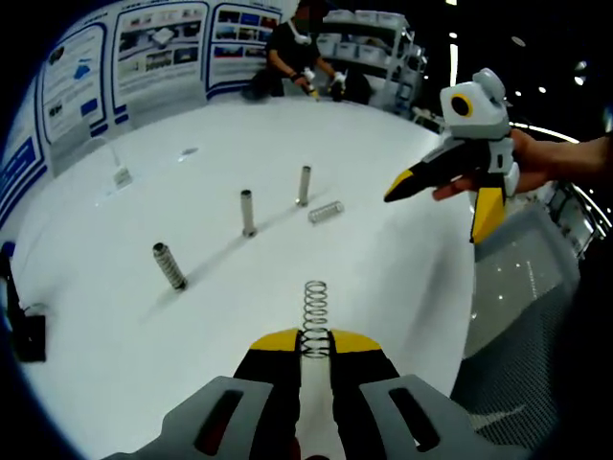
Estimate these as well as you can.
Prompt: What's the camera depth reading for the spot at <428, 305>? No need to be exact.
Response: Looking through the camera, the spot at <428, 305> is about 193 mm away.

Prompt: Say which is nearer to the lens: the spot at <287, 303> or the spot at <283, 96>.
Response: Between the spot at <287, 303> and the spot at <283, 96>, the one more in the foreground is the spot at <287, 303>.

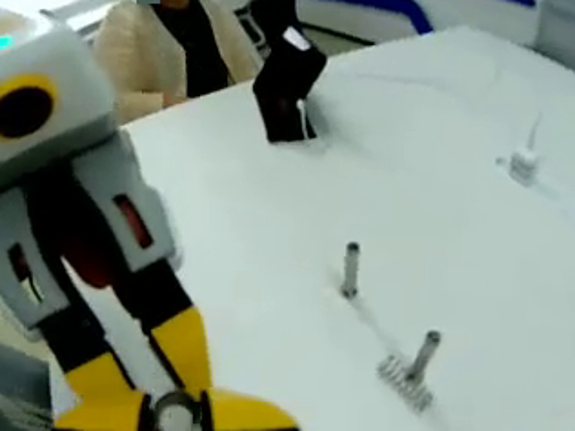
Prompt: What's the camera depth reading for the spot at <330, 420>? No need to be exact.
Response: Looking through the camera, the spot at <330, 420> is about 254 mm away.

Prompt: Say which is nearer to the lens: the spot at <293, 42> or the spot at <237, 350>.
Response: Between the spot at <293, 42> and the spot at <237, 350>, the one more in the foreground is the spot at <237, 350>.

